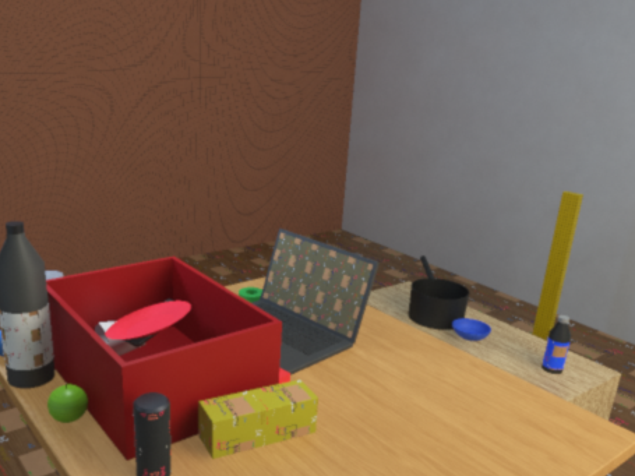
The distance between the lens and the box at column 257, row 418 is 99 cm.
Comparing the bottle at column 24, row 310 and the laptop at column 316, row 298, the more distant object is the laptop.
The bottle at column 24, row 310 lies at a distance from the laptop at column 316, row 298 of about 65 cm.
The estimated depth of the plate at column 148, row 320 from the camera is 122 cm.
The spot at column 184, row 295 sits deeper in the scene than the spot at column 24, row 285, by 28 cm.
